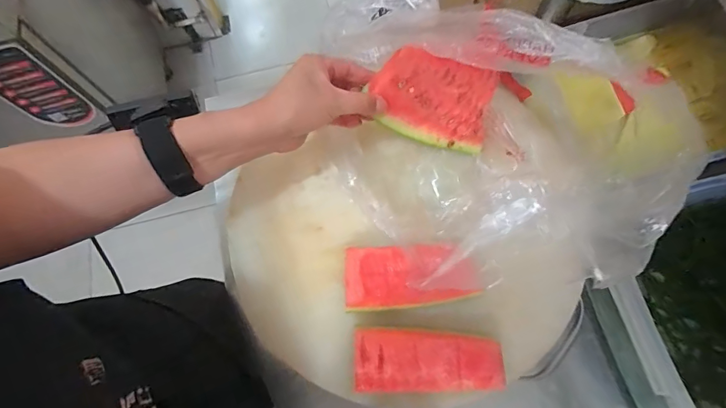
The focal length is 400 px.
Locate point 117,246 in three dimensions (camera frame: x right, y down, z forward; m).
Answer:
(-0.327, 0.057, 0.534)

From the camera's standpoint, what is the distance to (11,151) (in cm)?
28.4

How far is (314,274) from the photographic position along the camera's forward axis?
40.2cm

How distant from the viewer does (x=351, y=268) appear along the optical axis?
0.380 m

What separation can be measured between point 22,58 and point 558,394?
3.473 ft

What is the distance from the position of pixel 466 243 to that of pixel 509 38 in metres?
0.147

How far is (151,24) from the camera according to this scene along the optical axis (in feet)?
4.869

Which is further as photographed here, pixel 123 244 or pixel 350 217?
pixel 123 244

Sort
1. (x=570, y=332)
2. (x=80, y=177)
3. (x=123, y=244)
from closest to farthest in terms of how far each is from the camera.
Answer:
(x=80, y=177) < (x=570, y=332) < (x=123, y=244)

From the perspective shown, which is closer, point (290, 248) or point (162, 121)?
point (162, 121)

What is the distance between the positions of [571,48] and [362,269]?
244 mm

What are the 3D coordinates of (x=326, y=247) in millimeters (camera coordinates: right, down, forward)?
(-38, 45, 415)

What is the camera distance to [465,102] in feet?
1.255

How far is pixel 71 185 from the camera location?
0.957 feet

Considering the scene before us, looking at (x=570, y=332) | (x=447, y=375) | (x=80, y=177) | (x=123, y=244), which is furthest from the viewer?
(x=123, y=244)

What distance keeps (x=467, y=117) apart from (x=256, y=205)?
236 mm

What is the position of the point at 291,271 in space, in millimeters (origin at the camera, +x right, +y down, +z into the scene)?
(-72, 68, 404)

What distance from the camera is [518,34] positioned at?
257 millimetres

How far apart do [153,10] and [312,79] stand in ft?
4.701

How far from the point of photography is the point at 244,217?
429 mm

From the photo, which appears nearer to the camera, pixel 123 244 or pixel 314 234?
pixel 314 234

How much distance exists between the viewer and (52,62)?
0.795m

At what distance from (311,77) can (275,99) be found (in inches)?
1.52
